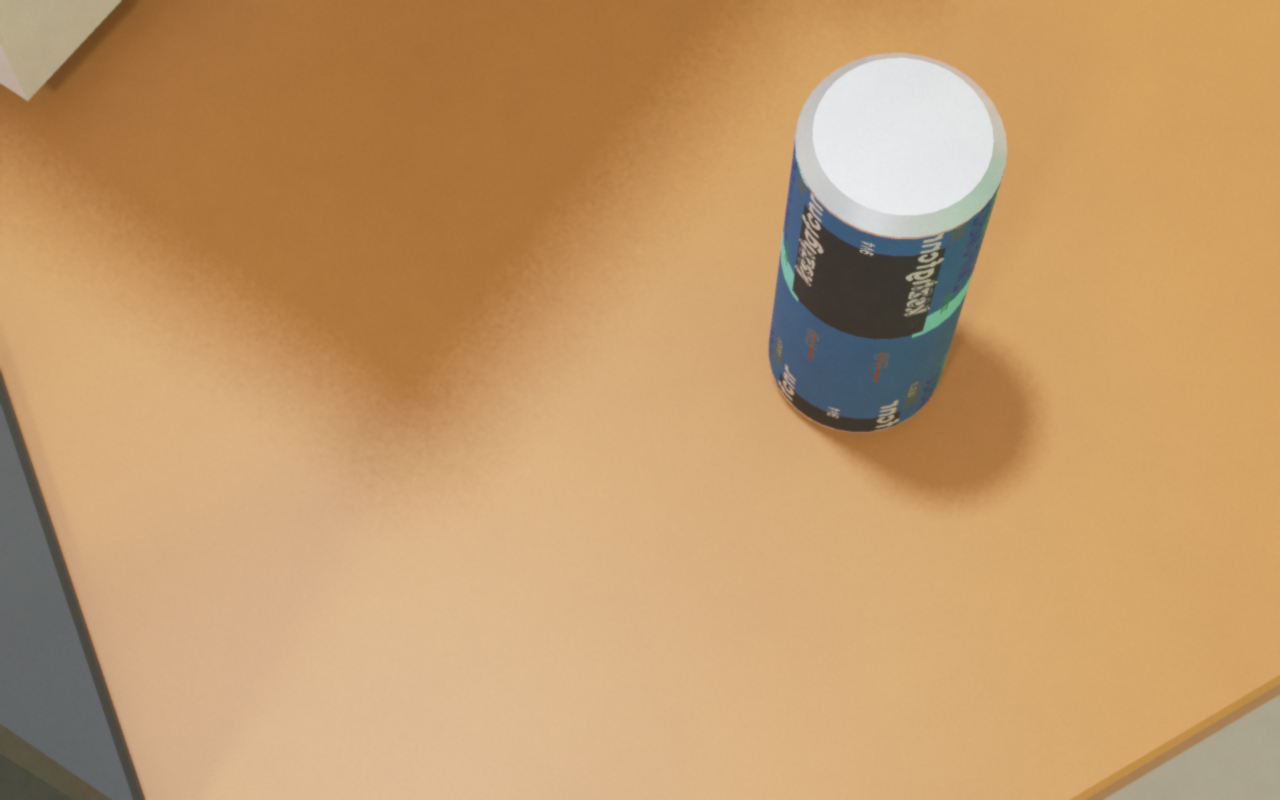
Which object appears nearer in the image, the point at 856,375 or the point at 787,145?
the point at 856,375

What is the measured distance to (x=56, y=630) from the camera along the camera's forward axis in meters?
0.632

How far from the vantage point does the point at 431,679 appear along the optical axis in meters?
0.639

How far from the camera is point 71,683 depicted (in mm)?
626

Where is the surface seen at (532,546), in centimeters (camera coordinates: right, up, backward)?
(-3.2, -4.3, -65.5)

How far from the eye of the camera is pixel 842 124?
558mm

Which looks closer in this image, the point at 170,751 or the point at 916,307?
the point at 916,307

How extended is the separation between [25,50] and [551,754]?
10.48 inches

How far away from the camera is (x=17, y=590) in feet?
2.090

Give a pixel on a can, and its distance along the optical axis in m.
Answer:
(881,237), 0.551 m

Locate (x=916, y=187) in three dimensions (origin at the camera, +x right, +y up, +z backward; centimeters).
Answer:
(6.8, 5.2, -55.1)

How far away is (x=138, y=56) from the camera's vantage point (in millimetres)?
721

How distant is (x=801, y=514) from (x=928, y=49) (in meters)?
0.167

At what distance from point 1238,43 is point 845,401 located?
7.65 inches

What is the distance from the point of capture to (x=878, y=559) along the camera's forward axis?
2.145 feet

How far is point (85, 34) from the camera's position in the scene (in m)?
0.702

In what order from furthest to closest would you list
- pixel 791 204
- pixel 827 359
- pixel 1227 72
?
pixel 1227 72
pixel 827 359
pixel 791 204

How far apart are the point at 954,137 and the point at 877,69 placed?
1.06 inches
